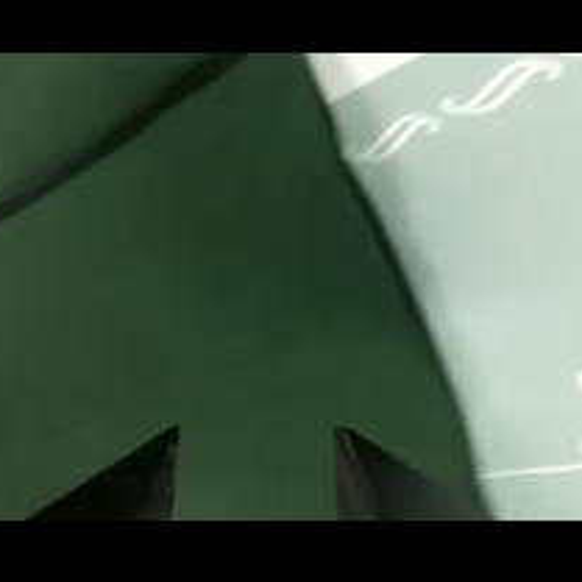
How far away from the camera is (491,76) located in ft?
0.63

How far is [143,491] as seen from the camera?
144mm

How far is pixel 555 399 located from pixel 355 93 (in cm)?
11.7

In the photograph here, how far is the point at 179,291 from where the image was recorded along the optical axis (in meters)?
0.25

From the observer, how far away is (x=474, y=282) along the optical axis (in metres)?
0.21

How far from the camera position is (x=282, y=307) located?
0.24 m

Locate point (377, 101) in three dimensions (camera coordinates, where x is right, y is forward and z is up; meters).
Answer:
(0.028, 0.211, 0.061)

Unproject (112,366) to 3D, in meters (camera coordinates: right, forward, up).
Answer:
(-0.078, 0.274, -0.033)

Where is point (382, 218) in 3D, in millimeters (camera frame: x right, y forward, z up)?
(31, 219, 24)

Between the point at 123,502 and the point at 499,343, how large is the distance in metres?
0.13

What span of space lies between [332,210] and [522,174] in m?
0.06

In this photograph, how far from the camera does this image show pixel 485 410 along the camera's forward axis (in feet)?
0.71

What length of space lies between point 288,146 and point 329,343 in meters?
0.07

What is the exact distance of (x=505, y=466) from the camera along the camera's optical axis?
0.22 m

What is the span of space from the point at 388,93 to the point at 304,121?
2.9 centimetres

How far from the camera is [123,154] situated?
0.25 metres

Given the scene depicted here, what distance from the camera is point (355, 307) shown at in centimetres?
22.8

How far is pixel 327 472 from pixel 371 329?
0.201 ft
